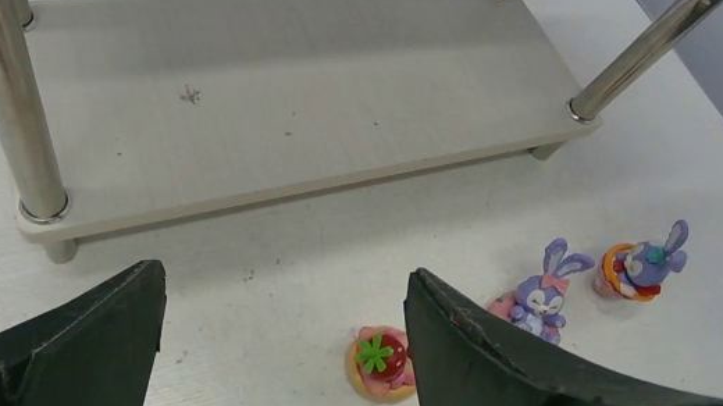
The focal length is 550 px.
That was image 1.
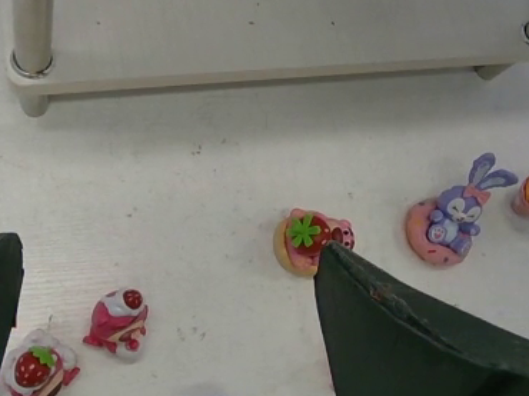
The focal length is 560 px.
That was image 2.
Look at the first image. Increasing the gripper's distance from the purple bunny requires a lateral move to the left.
